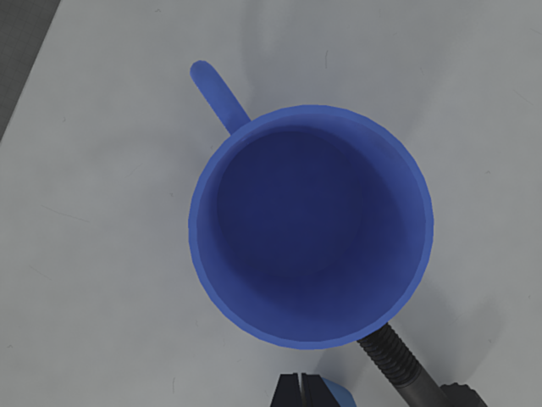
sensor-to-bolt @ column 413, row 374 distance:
24.7 centimetres
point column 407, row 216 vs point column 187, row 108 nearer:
point column 407, row 216
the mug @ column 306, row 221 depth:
26.5 centimetres
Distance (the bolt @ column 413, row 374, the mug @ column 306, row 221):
9.9 centimetres
